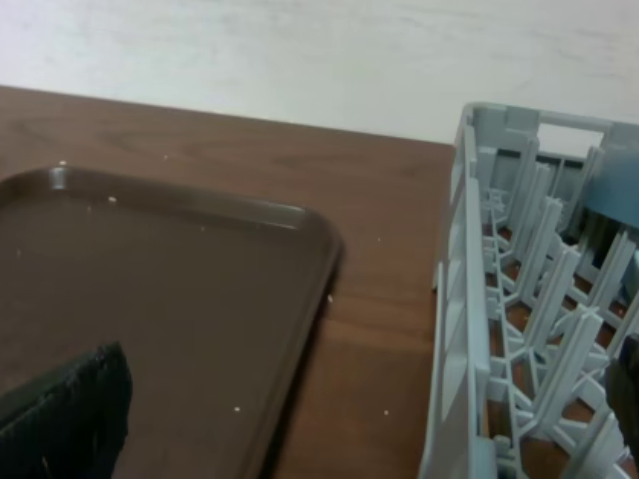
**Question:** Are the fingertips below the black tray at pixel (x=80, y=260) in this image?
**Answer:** Yes.

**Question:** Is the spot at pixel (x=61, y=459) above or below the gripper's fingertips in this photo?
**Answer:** The spot at pixel (x=61, y=459) appears below the gripper's fingertips in the photo.

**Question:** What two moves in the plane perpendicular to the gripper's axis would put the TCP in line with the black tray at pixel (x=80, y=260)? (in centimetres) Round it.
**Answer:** It's 21 centimetres left and 12 centimetres down.

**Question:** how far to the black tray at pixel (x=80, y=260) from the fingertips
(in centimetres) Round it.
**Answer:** Distance is 34 centimetres.

